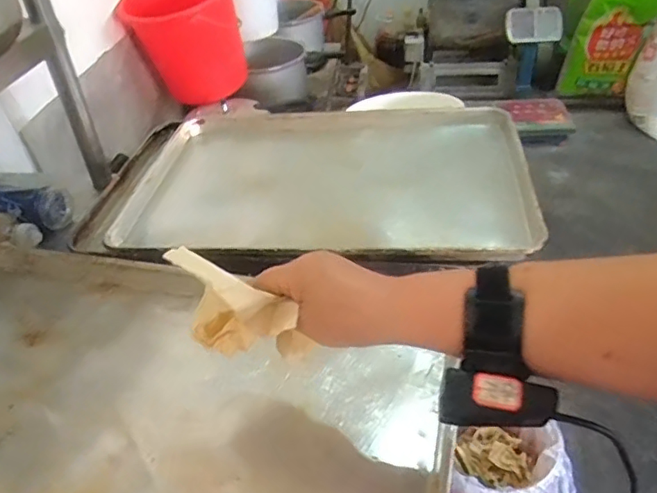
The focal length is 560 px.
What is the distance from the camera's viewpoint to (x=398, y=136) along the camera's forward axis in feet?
3.149

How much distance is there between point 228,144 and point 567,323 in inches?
31.40

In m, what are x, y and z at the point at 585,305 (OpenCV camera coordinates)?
(0.156, 0.036, 0.338)

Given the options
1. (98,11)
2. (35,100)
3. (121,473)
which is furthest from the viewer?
(98,11)

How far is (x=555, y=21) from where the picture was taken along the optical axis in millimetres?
2516

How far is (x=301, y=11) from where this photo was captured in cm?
224.9

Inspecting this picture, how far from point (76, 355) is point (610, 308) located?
485 millimetres

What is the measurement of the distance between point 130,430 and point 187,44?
139.4 cm

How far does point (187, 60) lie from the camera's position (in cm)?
167.5

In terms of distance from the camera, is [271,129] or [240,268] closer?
[240,268]

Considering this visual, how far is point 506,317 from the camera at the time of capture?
0.347 meters

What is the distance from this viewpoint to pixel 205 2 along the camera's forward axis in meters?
1.531

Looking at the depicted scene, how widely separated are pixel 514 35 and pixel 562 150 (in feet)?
1.979

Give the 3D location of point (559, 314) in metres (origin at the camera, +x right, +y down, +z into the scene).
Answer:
(0.141, 0.041, 0.339)

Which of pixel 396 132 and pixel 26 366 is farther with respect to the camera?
pixel 396 132

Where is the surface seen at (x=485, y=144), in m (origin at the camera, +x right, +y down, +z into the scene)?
(0.256, -0.167, 0.908)

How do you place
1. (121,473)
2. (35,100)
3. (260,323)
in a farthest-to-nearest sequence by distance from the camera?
(35,100)
(121,473)
(260,323)

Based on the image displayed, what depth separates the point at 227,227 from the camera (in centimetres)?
84.4

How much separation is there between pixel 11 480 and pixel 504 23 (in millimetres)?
2741

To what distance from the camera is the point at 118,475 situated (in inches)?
18.09

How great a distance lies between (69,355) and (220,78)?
1340 millimetres

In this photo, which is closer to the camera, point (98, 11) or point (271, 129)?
point (271, 129)

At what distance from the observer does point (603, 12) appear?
237.3 centimetres
